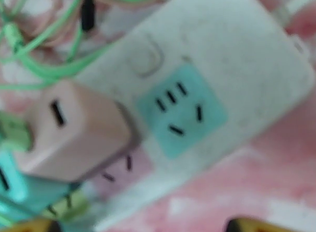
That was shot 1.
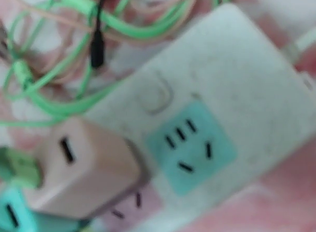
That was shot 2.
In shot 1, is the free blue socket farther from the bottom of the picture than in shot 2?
yes
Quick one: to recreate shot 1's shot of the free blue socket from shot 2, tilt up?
no
